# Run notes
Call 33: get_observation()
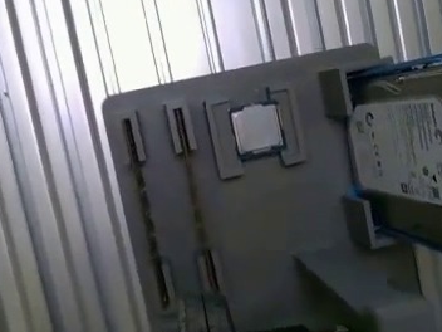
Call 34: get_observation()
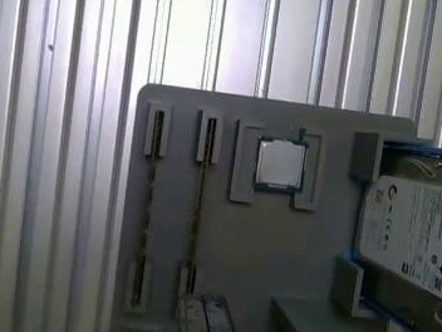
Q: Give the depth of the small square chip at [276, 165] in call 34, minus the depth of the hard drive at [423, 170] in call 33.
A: 7.4cm
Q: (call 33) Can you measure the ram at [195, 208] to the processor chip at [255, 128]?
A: 7.1cm
